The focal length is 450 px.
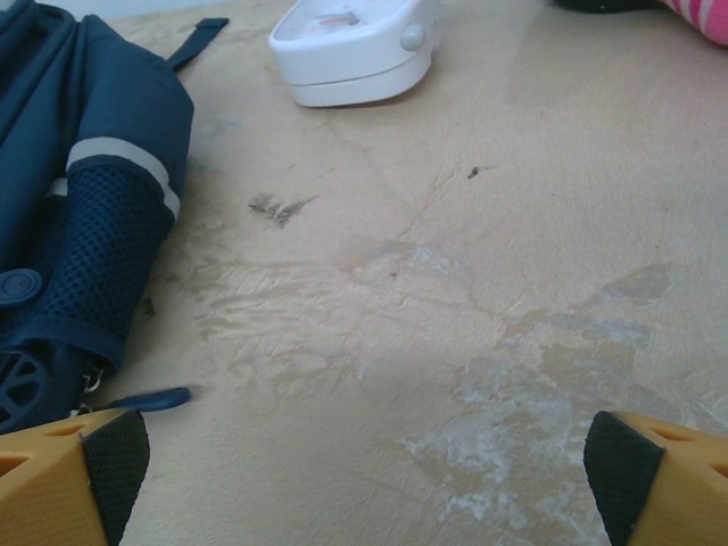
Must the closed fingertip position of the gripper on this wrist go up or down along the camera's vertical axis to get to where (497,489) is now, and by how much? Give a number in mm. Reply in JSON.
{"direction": "down", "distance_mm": 29}

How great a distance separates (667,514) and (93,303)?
6.72 inches

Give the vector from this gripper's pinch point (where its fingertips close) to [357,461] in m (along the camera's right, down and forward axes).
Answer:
(-0.004, 0.026, 0.049)

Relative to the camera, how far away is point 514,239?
186mm

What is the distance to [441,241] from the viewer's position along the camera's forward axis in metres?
0.19

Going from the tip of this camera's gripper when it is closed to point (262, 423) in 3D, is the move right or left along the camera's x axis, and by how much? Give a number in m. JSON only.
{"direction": "left", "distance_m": 0.037}

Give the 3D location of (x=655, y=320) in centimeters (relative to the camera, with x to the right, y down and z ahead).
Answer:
(10.2, 1.7, 15.5)

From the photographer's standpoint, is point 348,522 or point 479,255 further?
point 479,255

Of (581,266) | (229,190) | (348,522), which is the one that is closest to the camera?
(348,522)

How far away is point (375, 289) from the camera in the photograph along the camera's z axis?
0.18m

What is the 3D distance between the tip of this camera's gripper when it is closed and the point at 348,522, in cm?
5.6

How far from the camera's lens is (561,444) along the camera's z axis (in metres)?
0.14

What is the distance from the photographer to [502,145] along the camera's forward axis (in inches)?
8.79

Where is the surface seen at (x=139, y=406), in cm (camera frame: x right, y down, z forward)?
(-8.4, 5.0, 16.3)

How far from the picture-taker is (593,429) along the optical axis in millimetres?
92

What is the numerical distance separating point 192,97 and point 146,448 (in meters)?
0.27

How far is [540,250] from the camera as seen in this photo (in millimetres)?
181

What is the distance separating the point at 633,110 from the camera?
223 mm

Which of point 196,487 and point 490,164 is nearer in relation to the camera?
point 196,487

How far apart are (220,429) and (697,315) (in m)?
0.17

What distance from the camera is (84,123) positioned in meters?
0.19

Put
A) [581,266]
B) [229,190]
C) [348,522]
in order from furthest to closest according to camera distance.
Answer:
[229,190], [581,266], [348,522]

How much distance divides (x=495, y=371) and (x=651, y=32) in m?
0.24

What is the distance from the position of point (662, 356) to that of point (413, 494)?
9.4 centimetres

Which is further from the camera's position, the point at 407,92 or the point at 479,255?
the point at 407,92

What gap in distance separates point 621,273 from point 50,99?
25.3 centimetres

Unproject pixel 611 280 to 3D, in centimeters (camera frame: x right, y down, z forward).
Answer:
(9.3, 0.3, 16.7)
